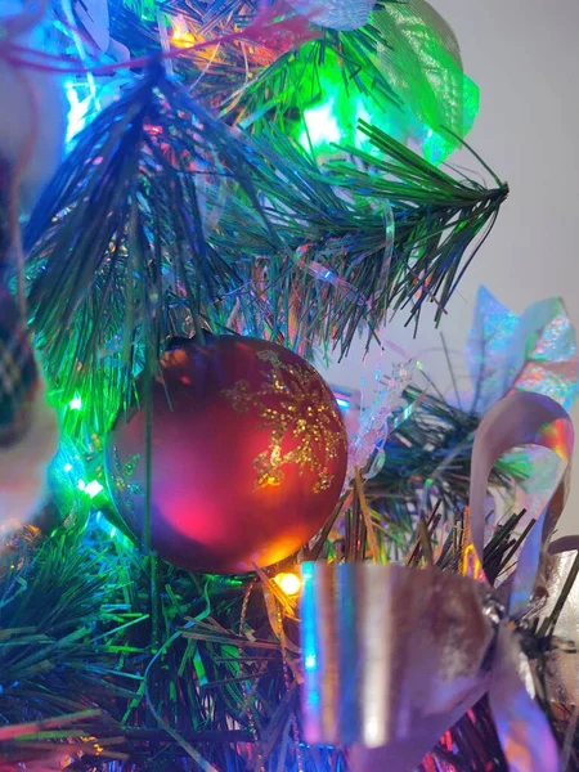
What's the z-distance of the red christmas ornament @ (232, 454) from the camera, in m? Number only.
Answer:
0.266
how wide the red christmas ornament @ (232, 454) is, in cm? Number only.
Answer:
6.0
